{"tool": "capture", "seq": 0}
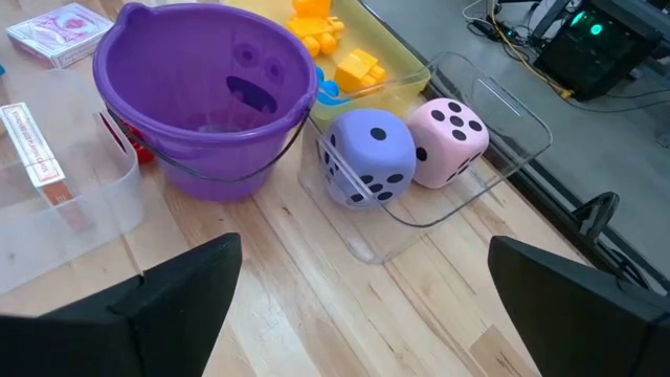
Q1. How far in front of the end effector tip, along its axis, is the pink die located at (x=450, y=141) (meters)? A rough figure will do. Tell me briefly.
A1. 0.27 meters in the pointing direction.

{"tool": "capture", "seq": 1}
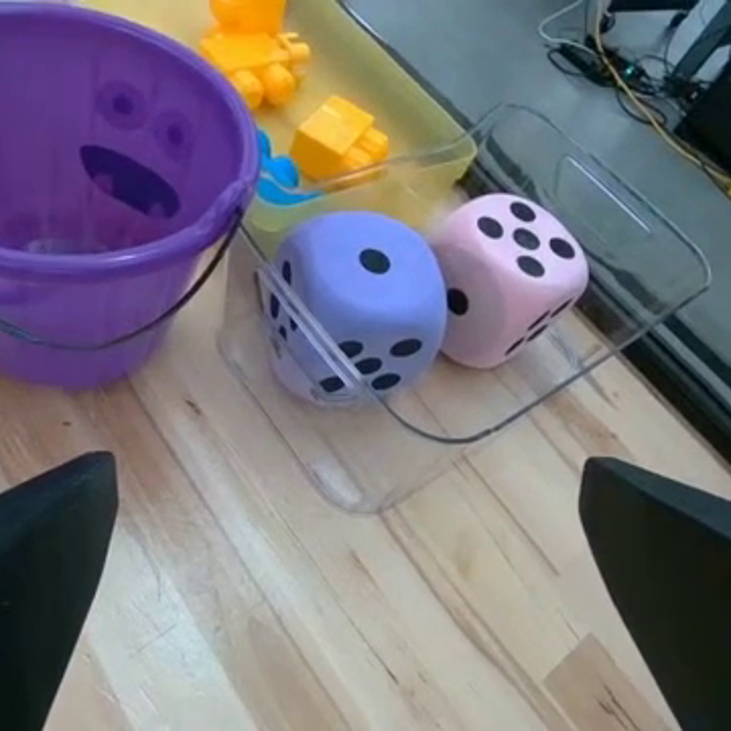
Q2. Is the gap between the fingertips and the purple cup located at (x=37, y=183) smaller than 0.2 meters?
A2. no

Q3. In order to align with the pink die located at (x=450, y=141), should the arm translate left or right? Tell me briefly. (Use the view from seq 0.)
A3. It's right for the pink die located at (x=450, y=141).

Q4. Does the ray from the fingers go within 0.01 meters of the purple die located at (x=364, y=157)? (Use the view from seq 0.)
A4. no

